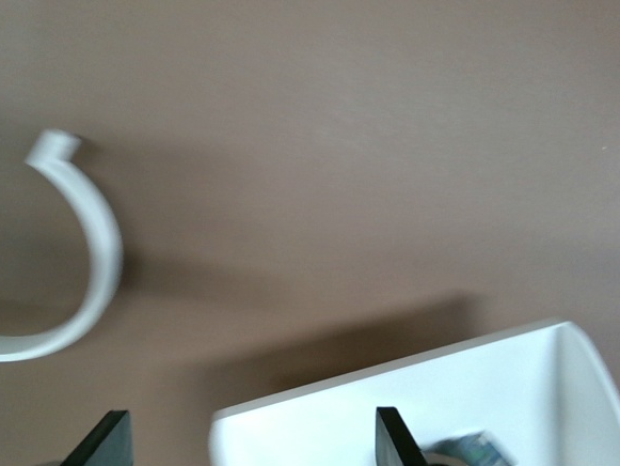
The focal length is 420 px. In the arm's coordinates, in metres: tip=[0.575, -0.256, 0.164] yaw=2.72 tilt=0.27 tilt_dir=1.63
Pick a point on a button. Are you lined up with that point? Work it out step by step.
Button: pixel (476, 457)
Going straight down, the gripper lands at: (240, 272)
Error right in the image ≈ 0.164 m
Error up in the image ≈ -0.127 m
Image right, in the arm's axes = (cos(yaw), sin(yaw)) = (cos(2.72), sin(2.72)) = (-0.912, 0.409)
Image up, in the arm's axes = (-sin(yaw), cos(yaw)) = (-0.409, -0.912)
Move = error right × image right + error up × image up = 0.164 × (-0.912, 0.409) + (-0.127) × (-0.409, -0.912) = (-0.098, 0.183) m
New position = tip + move = (0.575, -0.256) + (-0.098, 0.183) = (0.477, -0.073) m
Distance to move = √((-0.098)² + 0.183²) = 0.208 m
Lined up (within 0.02 m)? 0.208 ≥ 0.02, so no
